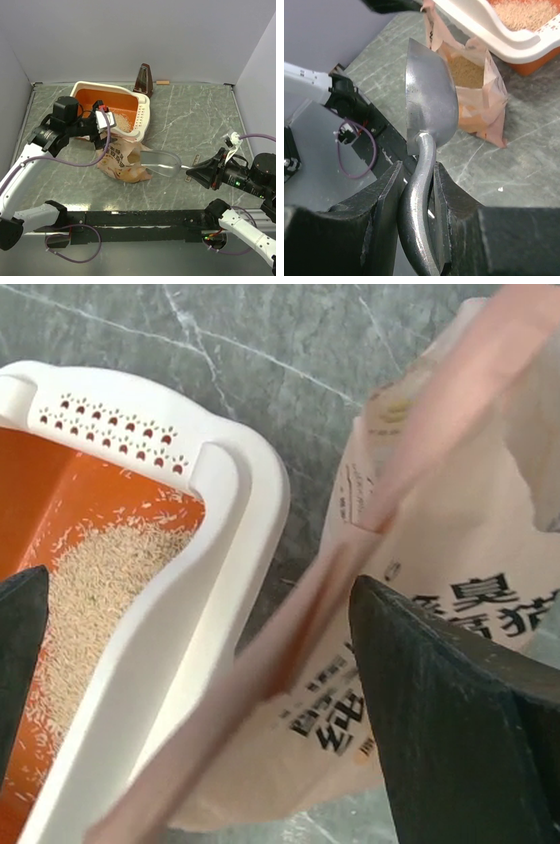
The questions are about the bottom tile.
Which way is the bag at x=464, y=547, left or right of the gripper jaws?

right

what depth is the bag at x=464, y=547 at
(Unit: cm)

17.4

